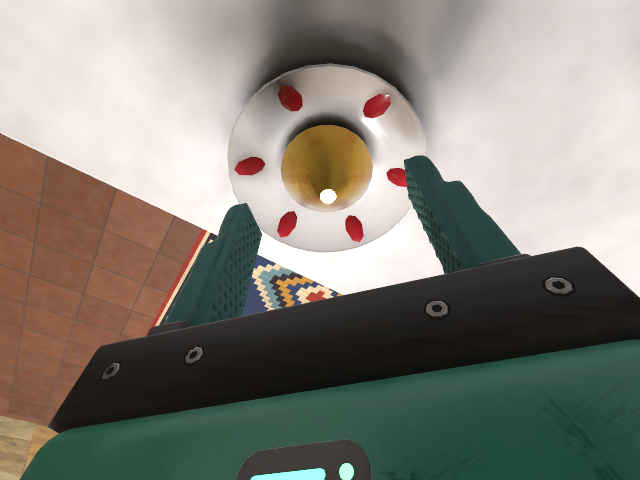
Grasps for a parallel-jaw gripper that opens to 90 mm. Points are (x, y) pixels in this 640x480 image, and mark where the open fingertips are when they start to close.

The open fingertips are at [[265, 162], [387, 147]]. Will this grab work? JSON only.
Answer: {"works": true}

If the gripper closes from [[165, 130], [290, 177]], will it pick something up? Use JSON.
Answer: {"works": false, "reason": "finger_hits_object"}

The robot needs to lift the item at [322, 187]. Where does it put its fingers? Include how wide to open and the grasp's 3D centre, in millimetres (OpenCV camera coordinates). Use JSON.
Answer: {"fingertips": [[267, 148], [380, 190]], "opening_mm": 70, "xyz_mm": [4, -40, 179]}

